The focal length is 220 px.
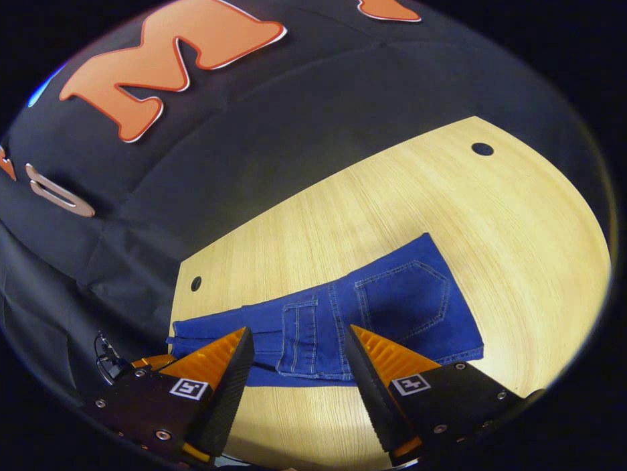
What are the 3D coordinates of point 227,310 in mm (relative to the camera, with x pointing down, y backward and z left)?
(203, -450, 201)

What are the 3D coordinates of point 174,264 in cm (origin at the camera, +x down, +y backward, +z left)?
(12.2, -68.0, 52.2)

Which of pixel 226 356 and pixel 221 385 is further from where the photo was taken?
pixel 226 356

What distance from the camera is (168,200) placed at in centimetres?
43.5

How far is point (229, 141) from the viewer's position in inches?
14.24

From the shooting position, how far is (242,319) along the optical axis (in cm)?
38.5

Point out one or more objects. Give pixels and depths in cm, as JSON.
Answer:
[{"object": "table", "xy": [397, 216], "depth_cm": 38.8}]

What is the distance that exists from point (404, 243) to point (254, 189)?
36.8 centimetres

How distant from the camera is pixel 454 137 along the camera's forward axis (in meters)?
0.422

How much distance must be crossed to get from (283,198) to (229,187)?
15.2cm

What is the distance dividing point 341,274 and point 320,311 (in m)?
0.088

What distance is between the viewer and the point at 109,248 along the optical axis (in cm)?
48.8

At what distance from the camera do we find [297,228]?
50.2 centimetres

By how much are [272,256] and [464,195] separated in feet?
1.455

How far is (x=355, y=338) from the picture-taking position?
0.124 metres

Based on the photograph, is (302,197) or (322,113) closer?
(322,113)

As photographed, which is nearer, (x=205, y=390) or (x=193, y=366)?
(x=205, y=390)

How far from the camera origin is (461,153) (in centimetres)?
38.7
